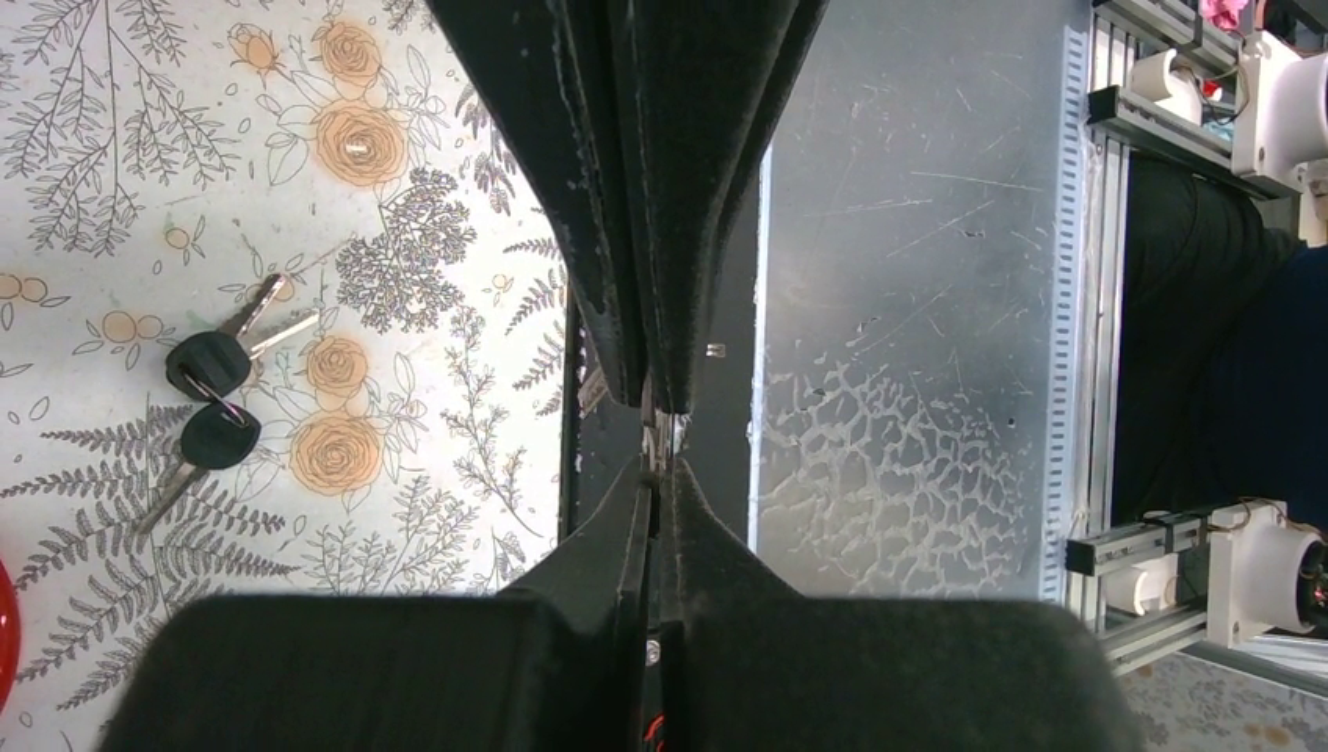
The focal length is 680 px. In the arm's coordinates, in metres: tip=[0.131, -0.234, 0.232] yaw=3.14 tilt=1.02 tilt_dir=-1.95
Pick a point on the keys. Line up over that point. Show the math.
Keys: at (212, 400)
Where the gripper would land: (439, 435)
Error right in the image ≈ -0.097 m
Error up in the image ≈ 0.018 m
Image right, in the arm's axes = (cos(yaw), sin(yaw)) = (cos(3.14), sin(3.14)) = (-1.000, 0.002)
Image up, in the arm's axes = (-sin(yaw), cos(yaw)) = (-0.002, -1.000)
Move = error right × image right + error up × image up = -0.097 × (-1.000, 0.002) + 0.018 × (-0.002, -1.000) = (0.097, -0.018) m
New position = tip + move = (0.131, -0.234) + (0.097, -0.018) = (0.228, -0.252) m
Distance to move = √(0.097² + (-0.018)²) = 0.099 m
Lined up before the move (within 0.02 m)? 0.099 ≥ 0.02, so no
